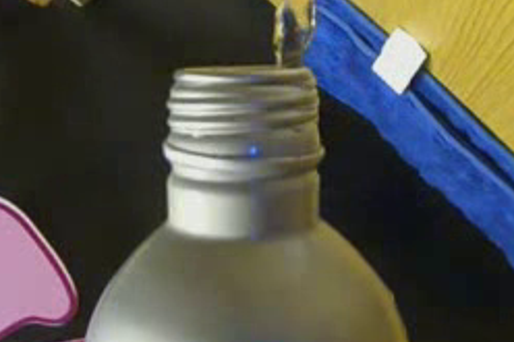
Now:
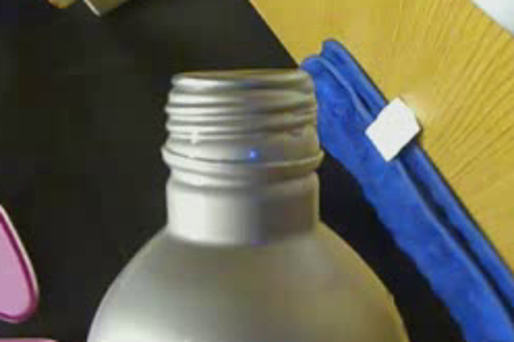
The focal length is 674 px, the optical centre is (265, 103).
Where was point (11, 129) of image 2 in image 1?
[16, 133]
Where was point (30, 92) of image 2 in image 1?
[28, 93]
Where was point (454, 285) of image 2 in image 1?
[489, 209]
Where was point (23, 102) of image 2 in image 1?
[24, 104]
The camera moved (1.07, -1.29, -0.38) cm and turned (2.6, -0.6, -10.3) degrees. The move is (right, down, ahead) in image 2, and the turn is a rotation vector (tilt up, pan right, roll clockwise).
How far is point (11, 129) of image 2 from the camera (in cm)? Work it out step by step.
In image 1: (16, 133)
Lens distortion: too large to triangulate
Estimated depth ≈ 71.0 cm
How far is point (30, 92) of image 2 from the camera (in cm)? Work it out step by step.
In image 1: (28, 93)
Lens distortion: too large to triangulate
Estimated depth ≈ 73.2 cm
